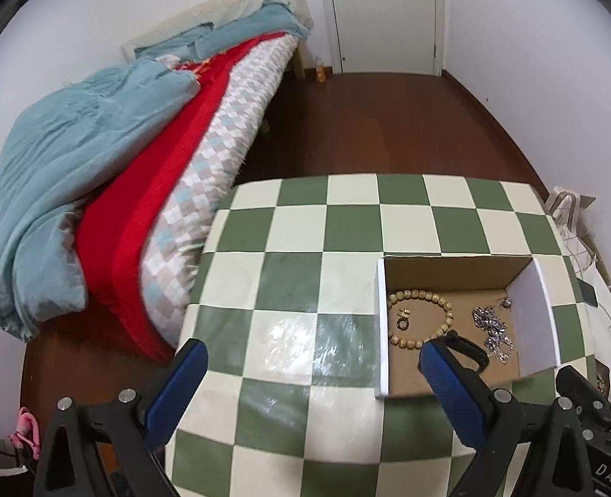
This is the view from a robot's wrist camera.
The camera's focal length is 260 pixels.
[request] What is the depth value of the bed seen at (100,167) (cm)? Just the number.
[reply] 40.7
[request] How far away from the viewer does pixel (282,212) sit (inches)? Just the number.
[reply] 14.6
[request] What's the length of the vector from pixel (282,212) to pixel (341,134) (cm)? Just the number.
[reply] 102.5
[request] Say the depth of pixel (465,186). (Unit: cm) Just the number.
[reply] 34.7
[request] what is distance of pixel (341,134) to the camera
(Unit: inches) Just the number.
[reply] 48.1
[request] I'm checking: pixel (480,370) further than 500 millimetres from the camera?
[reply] no
